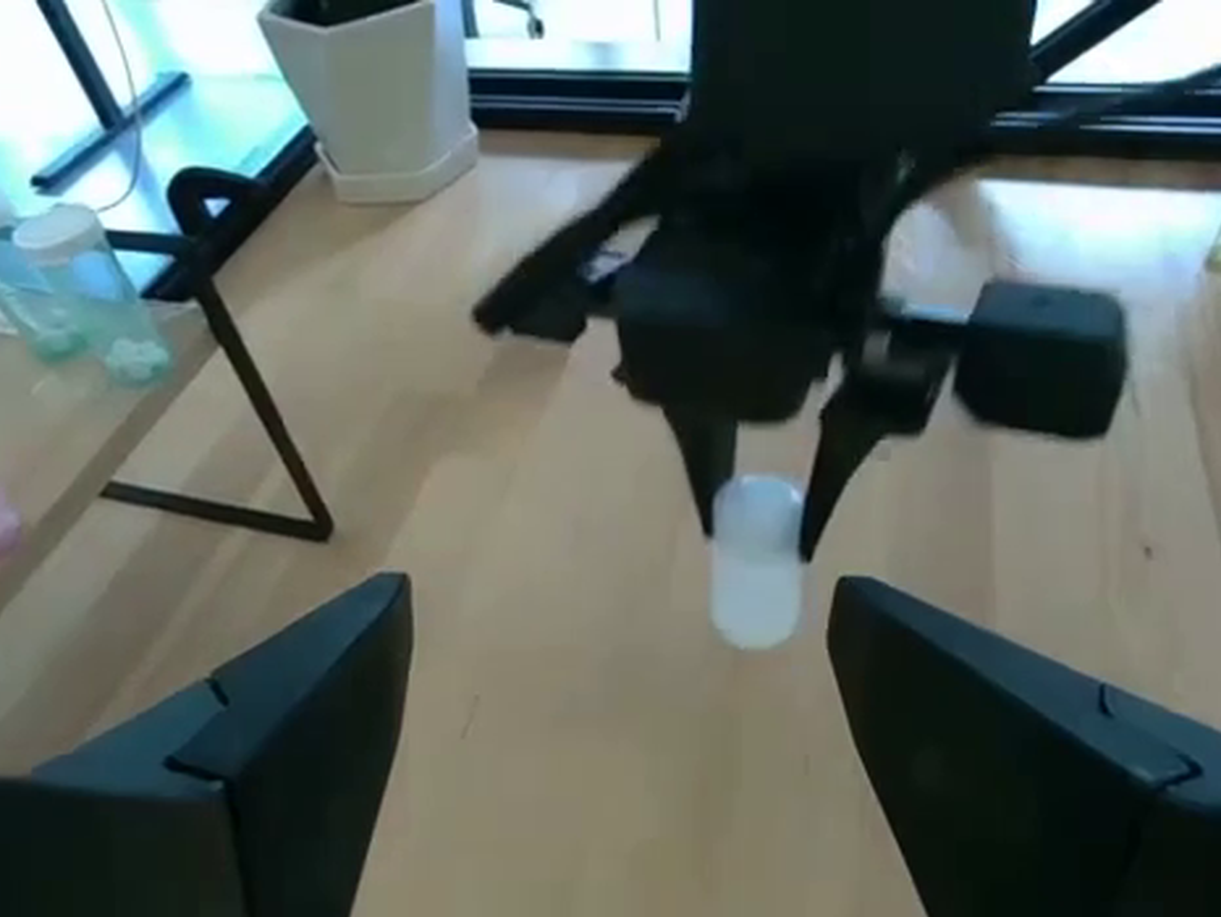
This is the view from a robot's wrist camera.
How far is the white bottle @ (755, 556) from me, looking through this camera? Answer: ~12.1 inches
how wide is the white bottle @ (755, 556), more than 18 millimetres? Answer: yes
